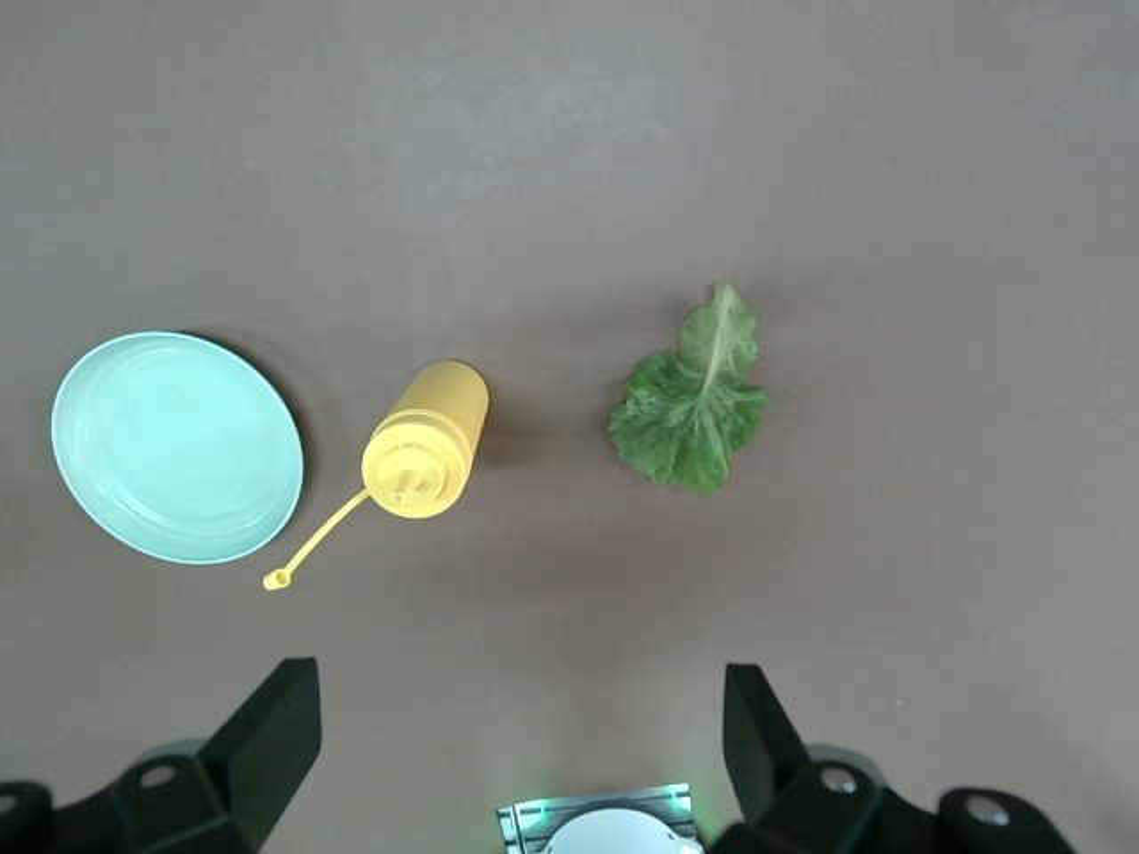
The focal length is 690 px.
### Give me the signed offset of the green lettuce leaf from the camera along each of the axes x forward, y right, z up, in millimeters.
(554, 90, 10)

### Output the position of the yellow squeeze bottle relative to the camera: x, y, z in millimeters, axes x forward, y right, z up.
(396, -90, -19)

